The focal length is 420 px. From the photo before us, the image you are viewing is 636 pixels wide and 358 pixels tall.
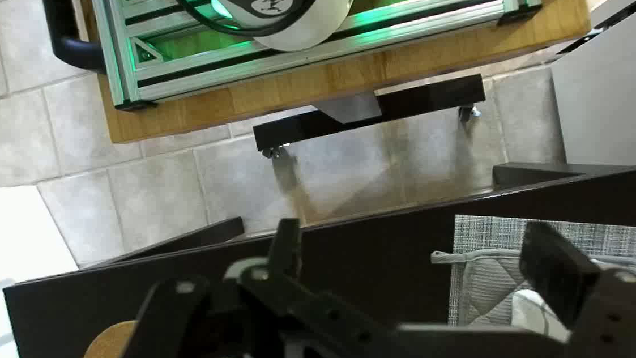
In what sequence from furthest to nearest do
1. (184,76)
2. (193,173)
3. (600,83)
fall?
(193,173) > (600,83) > (184,76)

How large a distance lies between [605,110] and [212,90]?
813mm

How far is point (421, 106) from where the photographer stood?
103.2 centimetres

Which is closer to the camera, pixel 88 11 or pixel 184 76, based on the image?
pixel 184 76

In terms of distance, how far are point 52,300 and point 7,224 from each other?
936 mm

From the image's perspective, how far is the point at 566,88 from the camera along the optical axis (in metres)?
1.016

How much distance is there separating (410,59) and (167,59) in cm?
30.0

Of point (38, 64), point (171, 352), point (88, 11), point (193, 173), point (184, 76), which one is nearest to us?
point (171, 352)

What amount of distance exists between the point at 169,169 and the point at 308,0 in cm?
107.9

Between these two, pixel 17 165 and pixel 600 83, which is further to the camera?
pixel 17 165

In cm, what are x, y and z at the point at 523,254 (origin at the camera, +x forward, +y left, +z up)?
(15.7, -7.9, -2.9)

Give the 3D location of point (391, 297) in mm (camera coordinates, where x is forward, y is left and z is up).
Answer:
(498, -89, -143)

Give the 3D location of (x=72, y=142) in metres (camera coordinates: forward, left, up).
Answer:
(1.424, 0.823, 0.122)

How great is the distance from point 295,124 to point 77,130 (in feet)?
2.634

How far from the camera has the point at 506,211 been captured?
46.0cm

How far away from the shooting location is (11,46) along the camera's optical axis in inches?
57.41

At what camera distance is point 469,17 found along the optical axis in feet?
1.455

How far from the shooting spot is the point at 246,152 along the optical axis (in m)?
1.291

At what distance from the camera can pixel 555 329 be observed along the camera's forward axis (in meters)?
0.416

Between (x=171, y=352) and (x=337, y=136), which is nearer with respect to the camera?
(x=171, y=352)

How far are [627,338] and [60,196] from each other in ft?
5.437

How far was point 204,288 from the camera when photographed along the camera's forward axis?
10.8 centimetres

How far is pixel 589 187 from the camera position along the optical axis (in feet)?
1.449
